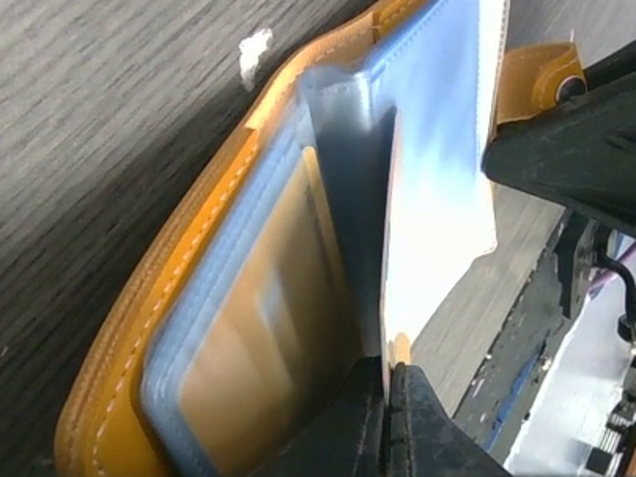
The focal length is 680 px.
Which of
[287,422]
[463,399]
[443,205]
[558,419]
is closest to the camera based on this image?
[287,422]

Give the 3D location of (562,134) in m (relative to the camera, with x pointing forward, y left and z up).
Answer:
(0.181, -0.067, 0.028)

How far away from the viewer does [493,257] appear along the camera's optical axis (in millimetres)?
256

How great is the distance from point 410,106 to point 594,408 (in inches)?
23.60

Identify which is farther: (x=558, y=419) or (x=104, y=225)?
(x=558, y=419)

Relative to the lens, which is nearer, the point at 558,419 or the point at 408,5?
the point at 408,5

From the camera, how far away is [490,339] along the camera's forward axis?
28.5 centimetres

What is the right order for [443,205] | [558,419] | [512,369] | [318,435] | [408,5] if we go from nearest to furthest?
1. [318,435]
2. [408,5]
3. [443,205]
4. [512,369]
5. [558,419]

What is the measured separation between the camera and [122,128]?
101mm

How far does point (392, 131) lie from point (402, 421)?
60 mm

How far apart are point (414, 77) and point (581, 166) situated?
70 mm

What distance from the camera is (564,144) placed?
183mm

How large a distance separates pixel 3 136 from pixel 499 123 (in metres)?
0.145

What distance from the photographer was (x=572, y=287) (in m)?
0.355

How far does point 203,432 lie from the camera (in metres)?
0.100

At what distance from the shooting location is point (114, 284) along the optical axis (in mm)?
107

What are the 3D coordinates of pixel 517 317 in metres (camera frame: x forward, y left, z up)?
(0.310, -0.094, -0.037)

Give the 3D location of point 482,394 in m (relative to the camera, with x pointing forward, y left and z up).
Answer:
(0.298, -0.075, -0.070)

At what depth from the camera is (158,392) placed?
9.1 centimetres

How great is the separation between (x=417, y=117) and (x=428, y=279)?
52 mm

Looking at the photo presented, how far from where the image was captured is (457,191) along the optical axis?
18.1cm

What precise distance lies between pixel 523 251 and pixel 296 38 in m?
0.192

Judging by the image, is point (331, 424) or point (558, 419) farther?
point (558, 419)
